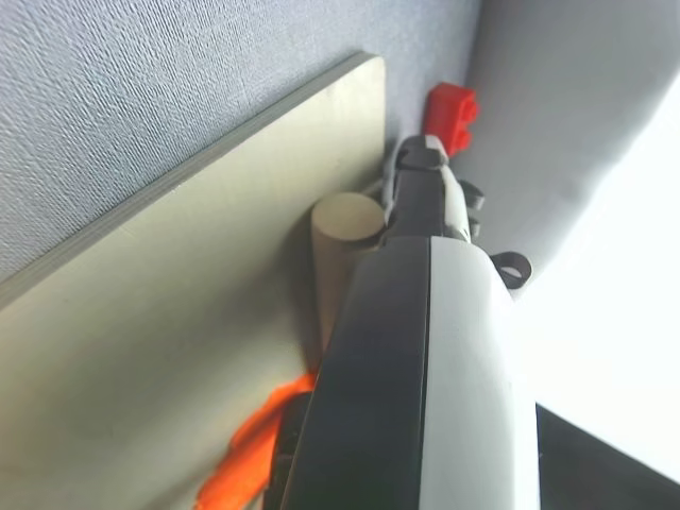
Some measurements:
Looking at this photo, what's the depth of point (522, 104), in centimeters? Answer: Roughly 19.4 centimeters from the viewpoint.
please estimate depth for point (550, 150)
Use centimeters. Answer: Roughly 20.3 centimeters.
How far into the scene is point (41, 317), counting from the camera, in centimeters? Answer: Close to 7.0 centimeters.
